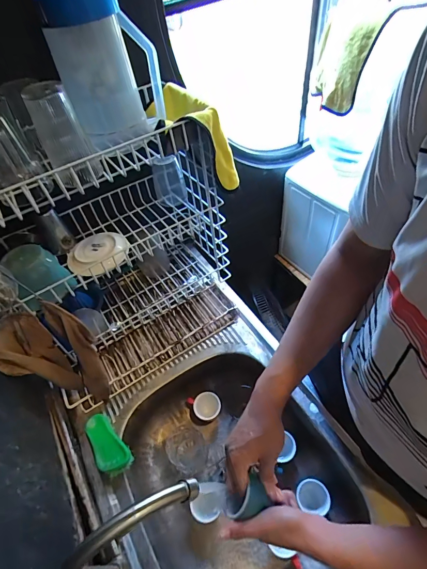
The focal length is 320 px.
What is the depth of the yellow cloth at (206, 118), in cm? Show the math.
Opposite edges: (162, 90), (237, 172)
True size across the line of sight ≈ 22.5 cm
Apparent size = sqrt((237 - 162)^2 + (172 - 90)^2) = 111 px
Distance = focal length * true size / apparent size = 320 * 22.5 / 111 = 64.9 cm
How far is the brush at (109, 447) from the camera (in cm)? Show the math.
Opposite edges: (90, 417), (122, 471)
True size across the line of sight ≈ 12.6 cm
Apparent size = sqrt((122 - 90)^2 + (471 - 417)^2) = 63 px
Distance = focal length * true size / apparent size = 320 * 12.6 / 63 = 64.0 cm
